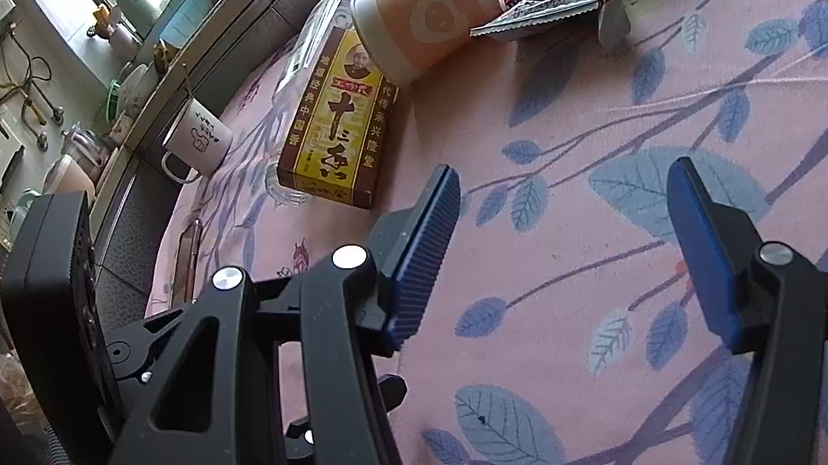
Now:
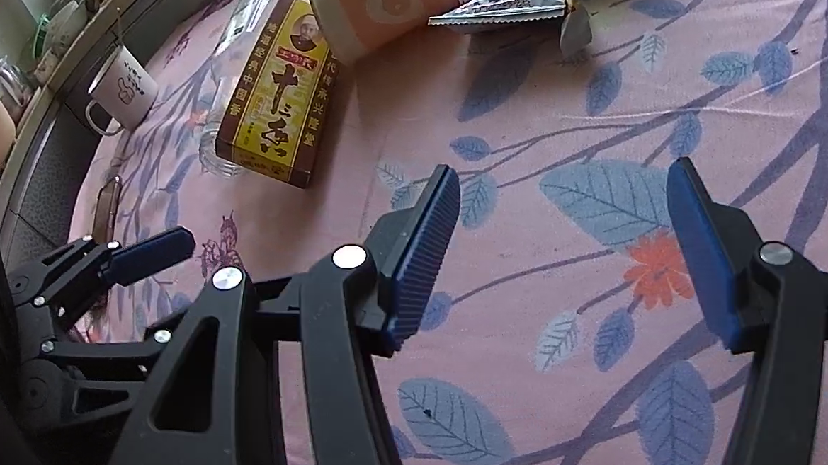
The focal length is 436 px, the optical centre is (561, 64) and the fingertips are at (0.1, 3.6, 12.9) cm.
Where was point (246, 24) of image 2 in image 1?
[303, 60]
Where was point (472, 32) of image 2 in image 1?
[517, 39]
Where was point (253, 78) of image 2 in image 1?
[310, 109]
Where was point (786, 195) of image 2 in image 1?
out of view
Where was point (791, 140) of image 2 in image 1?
out of view
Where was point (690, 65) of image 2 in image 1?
[733, 39]
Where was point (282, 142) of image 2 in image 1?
[342, 166]
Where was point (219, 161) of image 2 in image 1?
[286, 191]
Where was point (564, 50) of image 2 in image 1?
[604, 43]
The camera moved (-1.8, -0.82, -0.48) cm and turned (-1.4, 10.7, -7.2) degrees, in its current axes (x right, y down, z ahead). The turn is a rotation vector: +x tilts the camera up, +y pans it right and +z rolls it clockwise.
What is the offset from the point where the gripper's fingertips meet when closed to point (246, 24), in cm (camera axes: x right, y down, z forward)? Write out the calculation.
In image 1: (303, 60)
Lens distortion: too large to triangulate
Depth by eye: about 24.4 cm
Right of the camera: about -21.9 cm
Down from the camera: about -2.8 cm
Offset = (right, down, depth) - fingertips = (-21.9, -2.8, 24.4) - (0.1, 3.6, 12.9) = (-22.0, -6.4, 11.5) cm
Between the fingers? no
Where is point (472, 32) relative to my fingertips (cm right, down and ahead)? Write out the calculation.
In image 1: (517, 39)
Lens distortion: small
Corrected for the turn = (517, 39) rotated by (1.4, -10.7, 7.2) degrees = (437, 16)
Shift in x = 437 - 472 = -35 px
Pixels from centre = 437 - 561 = -124 px
Depth = (focal length * move right - pixels from centre * move ahead) / shift = (436 * (-1.8) - (-124) * (-0.48)) / (-35) = (-784.8 - 59.52) / (-35) = -844.32 / (-35) = 24.1 cm
Right of the camera = (x - centre x) * depth / focal length = (472 - 561) * 24.1 / 436 = -4.9 cm
Down from the camera = (y - centre y) * depth / focal length = (32 - 64) * 24.1 / 436 = -1.8 cm
Offset = (right, down, depth) - fingertips = (-4.9, -1.8, 24.1) - (0.1, 3.6, 12.9) = (-5.0, -5.4, 11.2) cm
Between the fingers? no
